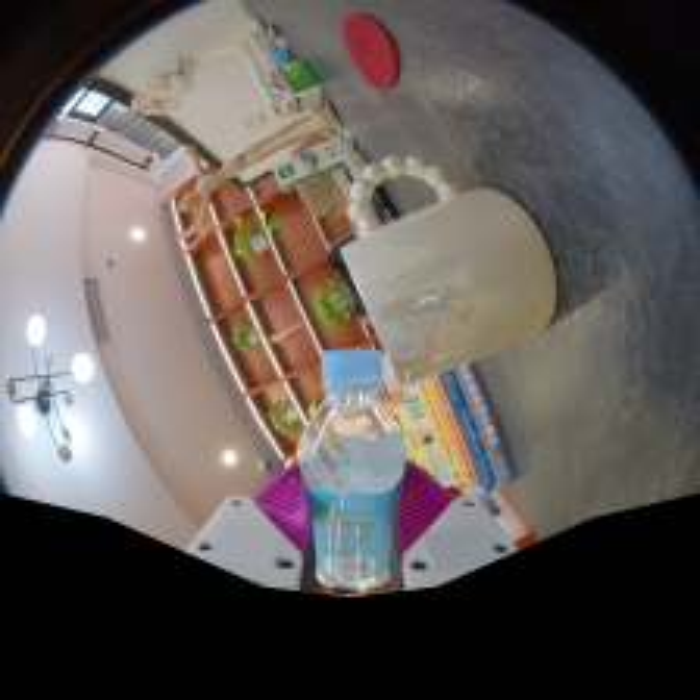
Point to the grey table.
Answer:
[532,126]

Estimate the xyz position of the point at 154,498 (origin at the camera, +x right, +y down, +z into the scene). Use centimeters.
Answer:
(-119.7, 91.0, 111.4)

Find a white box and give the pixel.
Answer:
[226, 95]

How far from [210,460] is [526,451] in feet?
7.421

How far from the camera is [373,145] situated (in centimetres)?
25.0

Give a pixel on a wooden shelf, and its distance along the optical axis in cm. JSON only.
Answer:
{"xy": [276, 267], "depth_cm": 240.1}

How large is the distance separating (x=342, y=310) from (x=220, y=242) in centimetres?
133.5

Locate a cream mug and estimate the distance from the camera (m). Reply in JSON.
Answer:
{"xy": [457, 270], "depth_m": 0.099}

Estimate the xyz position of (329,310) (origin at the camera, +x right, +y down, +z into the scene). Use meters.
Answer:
(-0.186, -0.315, 2.269)

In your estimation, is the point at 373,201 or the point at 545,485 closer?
the point at 545,485

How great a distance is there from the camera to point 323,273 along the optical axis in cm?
239.6

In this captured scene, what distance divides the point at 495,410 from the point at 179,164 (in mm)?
3404

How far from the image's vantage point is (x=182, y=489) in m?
1.453

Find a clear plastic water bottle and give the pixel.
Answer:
(357, 470)

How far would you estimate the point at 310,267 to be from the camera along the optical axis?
88.84 inches

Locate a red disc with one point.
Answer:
[373, 48]

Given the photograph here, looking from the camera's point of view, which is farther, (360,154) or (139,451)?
(139,451)

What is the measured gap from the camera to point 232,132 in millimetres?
748

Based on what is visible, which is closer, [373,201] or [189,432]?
[373,201]

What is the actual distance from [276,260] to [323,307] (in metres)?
0.579

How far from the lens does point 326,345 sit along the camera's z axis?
8.329 ft

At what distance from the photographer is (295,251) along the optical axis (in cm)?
237.5

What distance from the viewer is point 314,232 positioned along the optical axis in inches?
91.88
